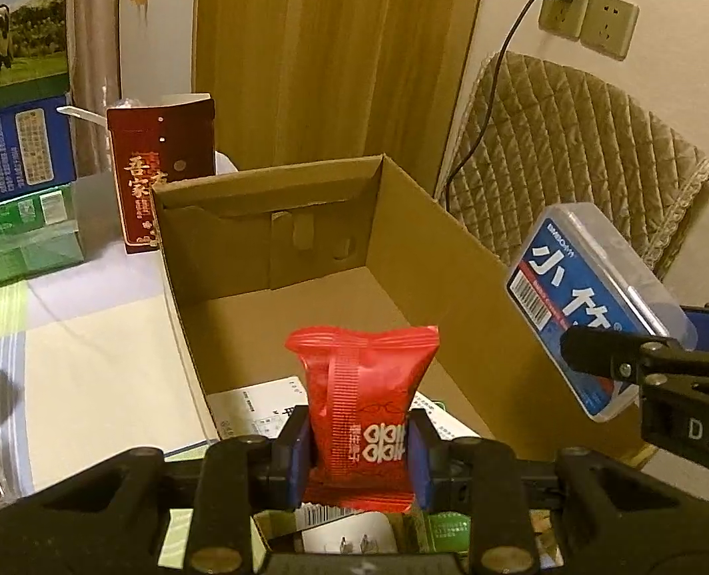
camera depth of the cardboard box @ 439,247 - 389 millimeters
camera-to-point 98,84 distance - 1187 millimeters
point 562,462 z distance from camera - 89 millimeters
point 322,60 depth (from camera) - 687 millimeters
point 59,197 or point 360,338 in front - point 360,338
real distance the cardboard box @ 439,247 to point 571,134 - 397 millimeters
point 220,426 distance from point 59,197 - 279 millimeters
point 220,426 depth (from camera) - 312 millimeters
